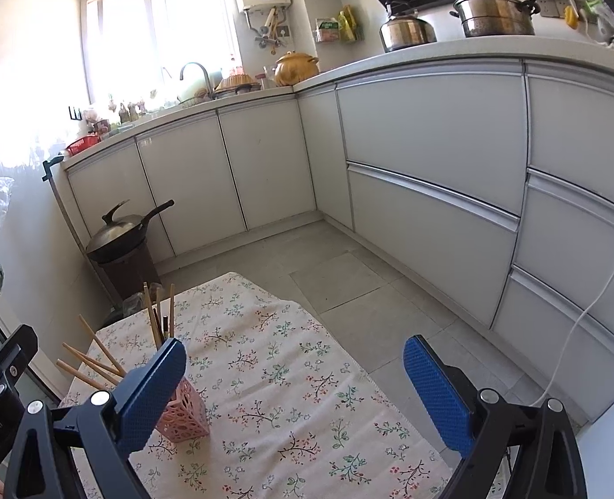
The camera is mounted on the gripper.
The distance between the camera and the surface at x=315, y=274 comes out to 1115 millimetres.
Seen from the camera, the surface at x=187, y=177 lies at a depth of 1162 millimetres.
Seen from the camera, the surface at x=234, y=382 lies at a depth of 402 millimetres.
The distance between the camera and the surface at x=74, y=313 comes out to 717 millimetres.
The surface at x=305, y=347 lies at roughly 452 millimetres from the camera.
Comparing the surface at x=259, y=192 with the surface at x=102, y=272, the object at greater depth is the surface at x=259, y=192.
